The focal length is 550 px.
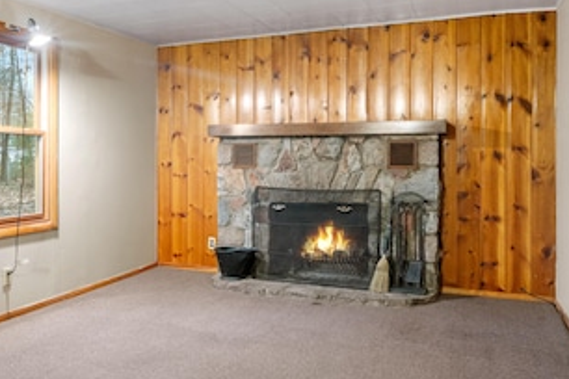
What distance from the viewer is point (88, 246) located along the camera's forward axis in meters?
4.51

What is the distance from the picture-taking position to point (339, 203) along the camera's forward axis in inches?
187

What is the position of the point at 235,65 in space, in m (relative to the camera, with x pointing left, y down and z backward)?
(0.49, -1.20, -5.16)

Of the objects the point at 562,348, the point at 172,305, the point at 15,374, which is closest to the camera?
the point at 15,374

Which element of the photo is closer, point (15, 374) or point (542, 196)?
point (15, 374)

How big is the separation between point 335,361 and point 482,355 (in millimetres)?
843

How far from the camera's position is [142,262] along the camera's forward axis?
5270mm

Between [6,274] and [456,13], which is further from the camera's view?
[456,13]

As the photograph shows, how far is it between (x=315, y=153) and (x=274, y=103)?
65 centimetres

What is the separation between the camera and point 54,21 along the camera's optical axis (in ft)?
13.3

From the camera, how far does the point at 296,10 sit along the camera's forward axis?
4.24 metres

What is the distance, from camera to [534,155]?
14.7 feet

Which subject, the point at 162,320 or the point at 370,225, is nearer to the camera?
the point at 162,320

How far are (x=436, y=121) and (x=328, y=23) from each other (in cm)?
124

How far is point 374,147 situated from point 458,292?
4.42 feet

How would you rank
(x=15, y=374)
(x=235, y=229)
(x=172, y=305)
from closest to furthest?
(x=15, y=374) < (x=172, y=305) < (x=235, y=229)

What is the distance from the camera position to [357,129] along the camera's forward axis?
4.64 meters

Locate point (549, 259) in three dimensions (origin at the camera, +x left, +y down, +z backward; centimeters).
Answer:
(-201, 52, -449)

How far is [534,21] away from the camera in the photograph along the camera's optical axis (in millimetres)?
4397

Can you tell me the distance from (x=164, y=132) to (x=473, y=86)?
288 centimetres

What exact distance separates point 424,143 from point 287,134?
115cm

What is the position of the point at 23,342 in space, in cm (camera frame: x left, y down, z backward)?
(161, 94, -326)

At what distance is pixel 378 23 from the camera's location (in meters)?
4.71
